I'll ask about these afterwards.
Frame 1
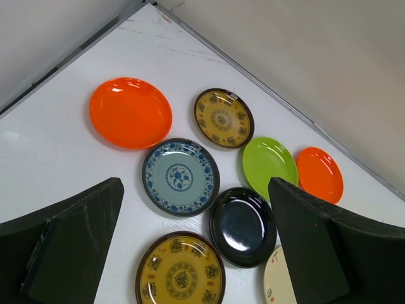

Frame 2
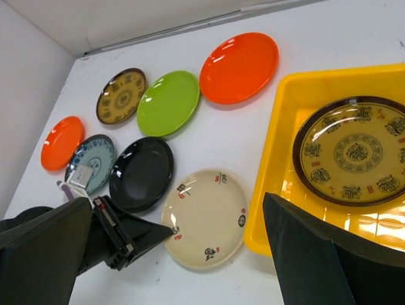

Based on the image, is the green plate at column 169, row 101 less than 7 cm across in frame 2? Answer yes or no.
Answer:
No.
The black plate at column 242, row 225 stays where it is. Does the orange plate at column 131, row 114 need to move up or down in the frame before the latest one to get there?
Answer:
Down.
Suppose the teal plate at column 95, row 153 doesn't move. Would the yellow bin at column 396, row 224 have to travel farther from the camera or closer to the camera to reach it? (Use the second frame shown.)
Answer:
Farther.
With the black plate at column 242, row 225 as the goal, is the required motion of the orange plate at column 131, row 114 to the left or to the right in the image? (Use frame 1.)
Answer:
Right.
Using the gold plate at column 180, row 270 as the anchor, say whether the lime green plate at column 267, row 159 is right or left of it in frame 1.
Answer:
Right.
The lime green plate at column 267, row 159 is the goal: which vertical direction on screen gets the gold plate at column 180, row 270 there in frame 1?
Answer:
Up.
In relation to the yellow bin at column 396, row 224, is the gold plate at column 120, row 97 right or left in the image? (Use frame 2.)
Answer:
Left.
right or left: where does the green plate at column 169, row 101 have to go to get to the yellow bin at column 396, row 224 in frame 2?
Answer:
Right.
